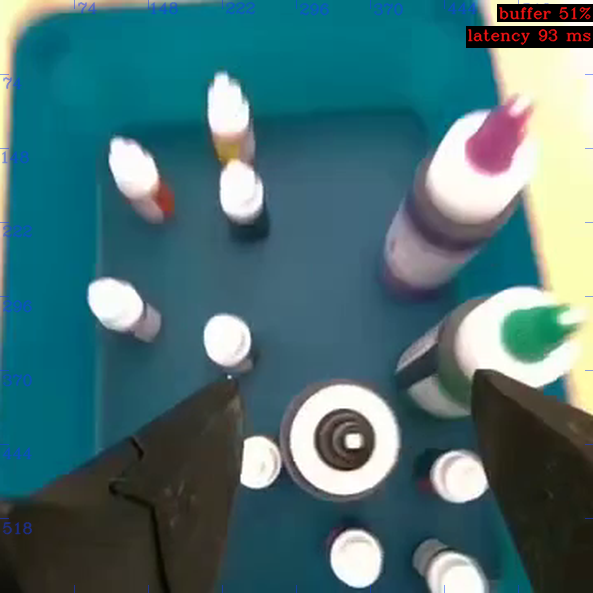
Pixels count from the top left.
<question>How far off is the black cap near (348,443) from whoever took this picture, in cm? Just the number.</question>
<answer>13.2</answer>
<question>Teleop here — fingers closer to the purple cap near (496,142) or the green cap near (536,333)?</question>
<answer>green cap</answer>
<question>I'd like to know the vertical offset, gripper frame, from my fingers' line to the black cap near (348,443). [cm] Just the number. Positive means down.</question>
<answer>2.4</answer>
